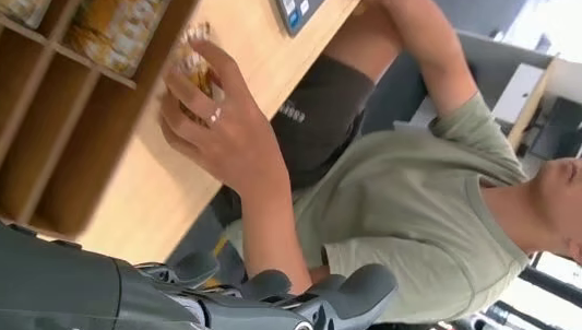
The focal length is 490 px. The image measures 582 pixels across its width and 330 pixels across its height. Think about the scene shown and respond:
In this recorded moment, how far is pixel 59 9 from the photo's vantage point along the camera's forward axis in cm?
26.9

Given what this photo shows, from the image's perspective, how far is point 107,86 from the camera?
320mm

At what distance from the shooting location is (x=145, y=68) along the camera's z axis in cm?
31.6

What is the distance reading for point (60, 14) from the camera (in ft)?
0.878

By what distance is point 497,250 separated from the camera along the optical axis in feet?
2.770
